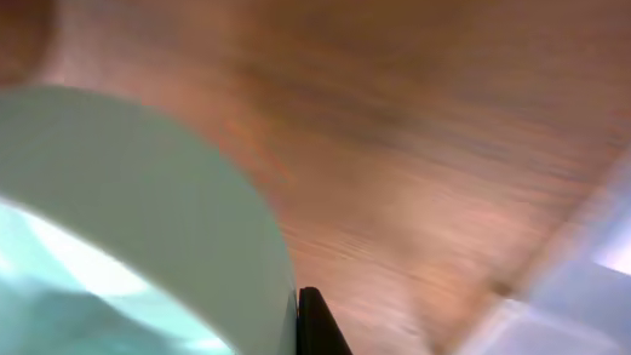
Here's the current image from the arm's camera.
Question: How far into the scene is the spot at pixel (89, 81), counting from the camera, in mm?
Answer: roughly 170 millimeters

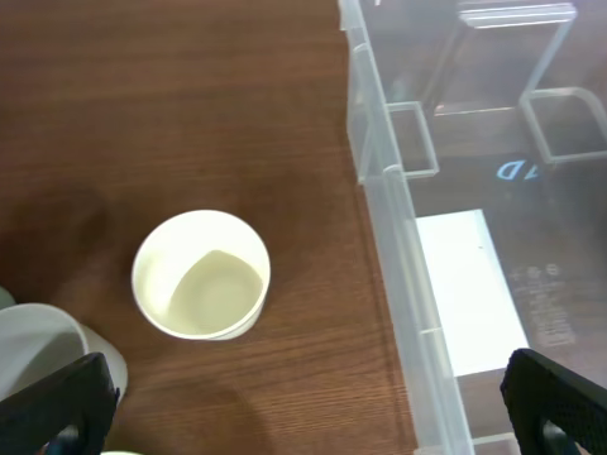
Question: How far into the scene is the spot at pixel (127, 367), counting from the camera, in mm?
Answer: roughly 299 millimeters

